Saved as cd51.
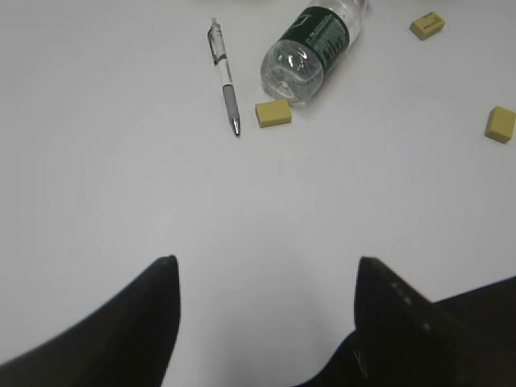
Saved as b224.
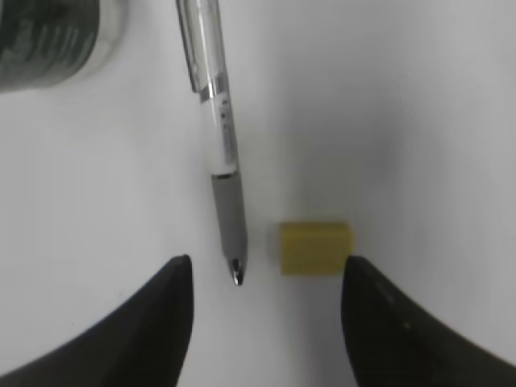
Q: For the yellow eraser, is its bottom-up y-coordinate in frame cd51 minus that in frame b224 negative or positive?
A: positive
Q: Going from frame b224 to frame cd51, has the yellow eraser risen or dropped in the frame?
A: risen
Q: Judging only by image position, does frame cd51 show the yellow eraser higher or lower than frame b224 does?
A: higher
